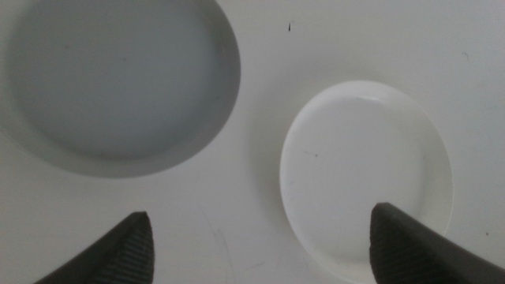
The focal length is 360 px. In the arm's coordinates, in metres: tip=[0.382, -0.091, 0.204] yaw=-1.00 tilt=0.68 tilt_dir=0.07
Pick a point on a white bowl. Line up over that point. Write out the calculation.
White bowl: pixel (367, 177)
Where the gripper would land: (180, 226)
Gap right in the picture ≈ 0.179 m
Gap up in the picture ≈ 0.037 m
Picture right, in the arm's axes = (cos(yaw), sin(yaw)) = (cos(-1.00), sin(-1.00)) = (0.540, -0.841)
Picture up, in the arm's axes = (-sin(yaw), cos(yaw)) = (0.841, 0.540)
Move = gap right × picture right + gap up × picture up = 0.179 × (0.540, -0.841) + 0.037 × (0.841, 0.540) = (0.128, -0.131) m
Goal = tip + move = (0.382, -0.091) + (0.128, -0.131) = (0.510, -0.222) m
Distance to move = √(0.128² + (-0.131)²) = 0.183 m
Lined up before the move (within 0.02 m)? 0.183 ≥ 0.02, so no
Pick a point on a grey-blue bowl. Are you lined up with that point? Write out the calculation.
Grey-blue bowl: pixel (119, 79)
Where the gripper would land: (180, 226)
Gap right in the picture ≈ -0.048 m
Gap up in the picture ≈ 0.116 m
Picture right, in the arm's axes = (cos(yaw), sin(yaw)) = (cos(-1.00), sin(-1.00)) = (0.540, -0.841)
Picture up, in the arm's axes = (-sin(yaw), cos(yaw)) = (0.841, 0.540)
Move = gap right × picture right + gap up × picture up = -0.048 × (0.540, -0.841) + 0.116 × (0.841, 0.540) = (0.072, 0.103) m
Goal = tip + move = (0.382, -0.091) + (0.072, 0.103) = (0.454, 0.012) m
Distance to move = √(0.072² + 0.103²) = 0.126 m
Lined up (within 0.02 m)? 0.126 ≥ 0.02, so no
